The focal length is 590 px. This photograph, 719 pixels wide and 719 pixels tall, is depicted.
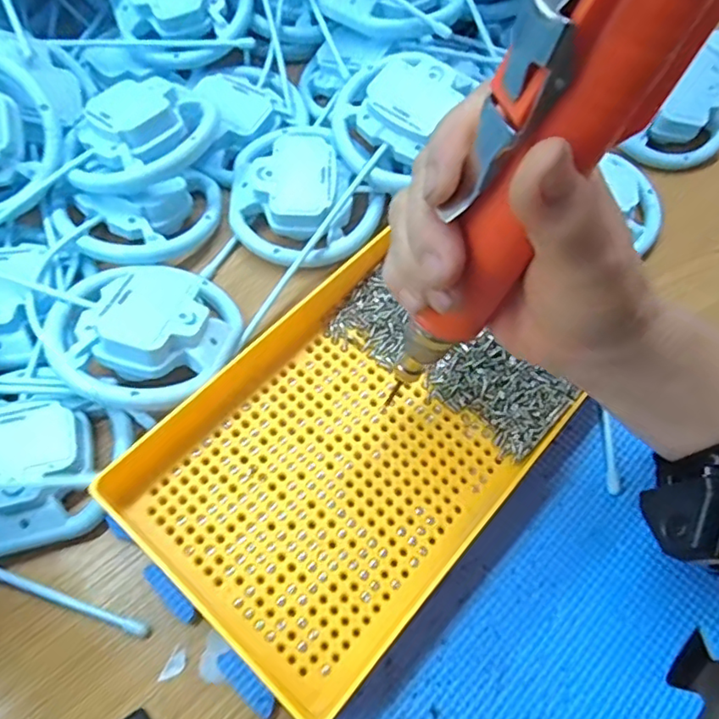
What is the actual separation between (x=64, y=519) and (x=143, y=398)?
0.07 metres

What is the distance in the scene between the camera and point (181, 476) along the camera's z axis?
0.996 ft

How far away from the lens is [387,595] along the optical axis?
280mm

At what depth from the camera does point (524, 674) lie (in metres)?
0.28

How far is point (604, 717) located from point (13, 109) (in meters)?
0.46

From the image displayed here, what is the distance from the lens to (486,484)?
0.31 metres

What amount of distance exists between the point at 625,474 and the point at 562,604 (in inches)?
3.12

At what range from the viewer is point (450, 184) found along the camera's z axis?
19.0 centimetres

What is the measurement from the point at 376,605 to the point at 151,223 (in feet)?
0.86

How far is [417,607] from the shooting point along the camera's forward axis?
0.28 m

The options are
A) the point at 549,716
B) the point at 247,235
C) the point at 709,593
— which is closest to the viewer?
the point at 549,716

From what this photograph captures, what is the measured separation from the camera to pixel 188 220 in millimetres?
401

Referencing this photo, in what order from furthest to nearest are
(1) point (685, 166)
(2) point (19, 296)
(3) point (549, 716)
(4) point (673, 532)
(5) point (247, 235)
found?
(1) point (685, 166) → (5) point (247, 235) → (2) point (19, 296) → (3) point (549, 716) → (4) point (673, 532)

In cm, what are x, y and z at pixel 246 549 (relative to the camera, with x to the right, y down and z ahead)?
(-5.5, 9.2, 28.7)

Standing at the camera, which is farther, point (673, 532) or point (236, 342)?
point (236, 342)

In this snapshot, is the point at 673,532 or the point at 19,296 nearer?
the point at 673,532

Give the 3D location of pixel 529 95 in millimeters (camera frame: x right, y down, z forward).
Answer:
(45, -70, 157)

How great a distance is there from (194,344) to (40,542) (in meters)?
0.12

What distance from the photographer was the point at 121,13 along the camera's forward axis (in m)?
0.44

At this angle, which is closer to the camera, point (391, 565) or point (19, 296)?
point (391, 565)

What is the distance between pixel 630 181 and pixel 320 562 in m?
0.33

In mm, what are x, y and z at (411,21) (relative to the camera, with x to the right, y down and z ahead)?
(36, -234, 409)

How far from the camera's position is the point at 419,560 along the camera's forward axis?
0.945 ft
